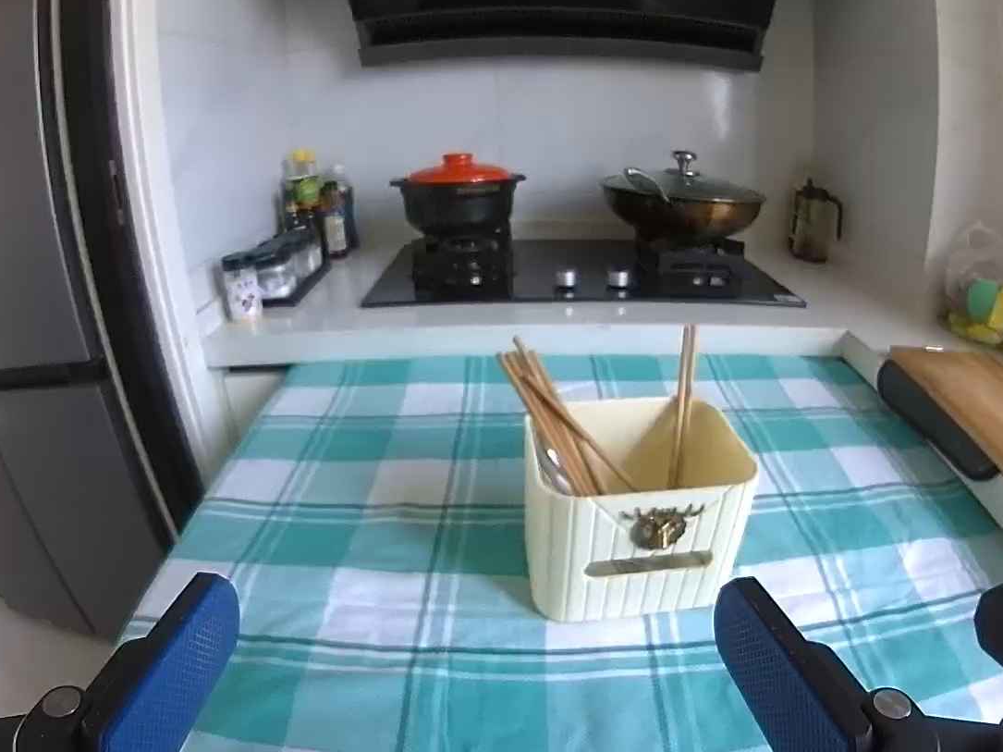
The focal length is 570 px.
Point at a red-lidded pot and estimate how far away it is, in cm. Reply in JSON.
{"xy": [459, 195], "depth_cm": 94.5}
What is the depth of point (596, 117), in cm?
115.7
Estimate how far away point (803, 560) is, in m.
0.445
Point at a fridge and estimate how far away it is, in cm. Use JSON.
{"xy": [85, 425], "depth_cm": 86.2}
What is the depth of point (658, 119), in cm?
114.3
